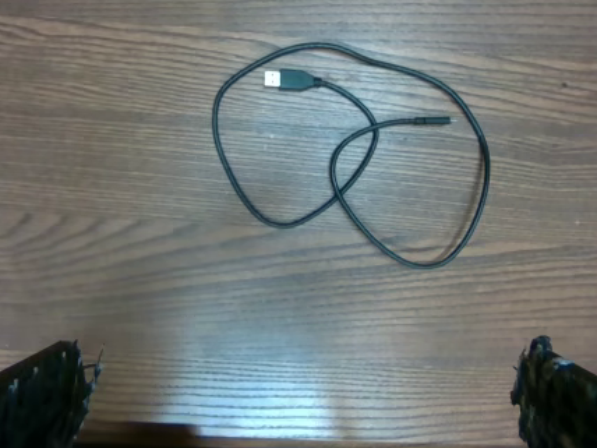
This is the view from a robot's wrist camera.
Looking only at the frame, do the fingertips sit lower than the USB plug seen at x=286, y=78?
Yes.
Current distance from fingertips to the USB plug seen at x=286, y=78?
Roughly 31.5 centimeters.
